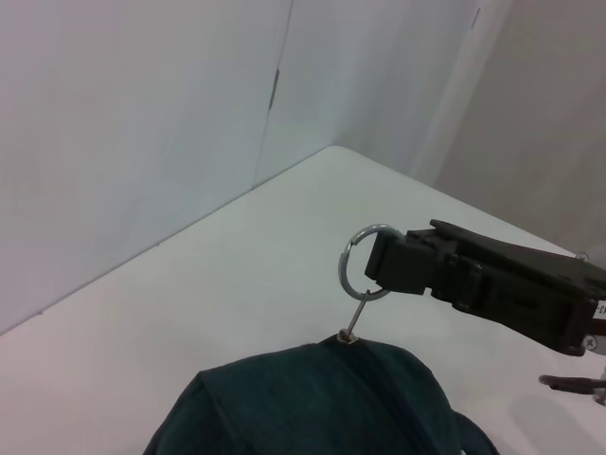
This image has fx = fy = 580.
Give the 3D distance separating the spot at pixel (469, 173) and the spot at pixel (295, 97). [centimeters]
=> About 98.9 cm
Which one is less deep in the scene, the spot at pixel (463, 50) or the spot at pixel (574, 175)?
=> The spot at pixel (463, 50)
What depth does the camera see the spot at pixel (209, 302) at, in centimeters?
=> About 51.1 cm
